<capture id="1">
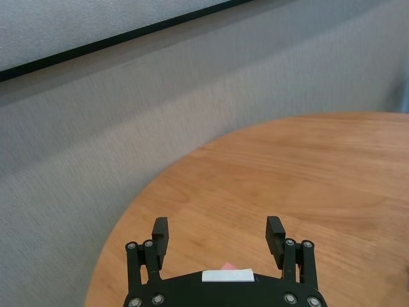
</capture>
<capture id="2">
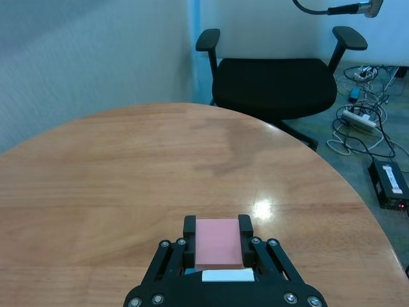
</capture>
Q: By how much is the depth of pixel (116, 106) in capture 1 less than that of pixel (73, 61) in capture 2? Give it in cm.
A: 13.4cm.
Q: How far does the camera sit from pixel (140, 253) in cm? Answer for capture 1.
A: 13.7cm.
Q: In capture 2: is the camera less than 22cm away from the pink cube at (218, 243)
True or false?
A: True.
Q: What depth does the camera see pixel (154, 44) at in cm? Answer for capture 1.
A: 42.6cm.
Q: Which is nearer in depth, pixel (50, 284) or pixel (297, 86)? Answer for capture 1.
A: Pixel (50, 284).
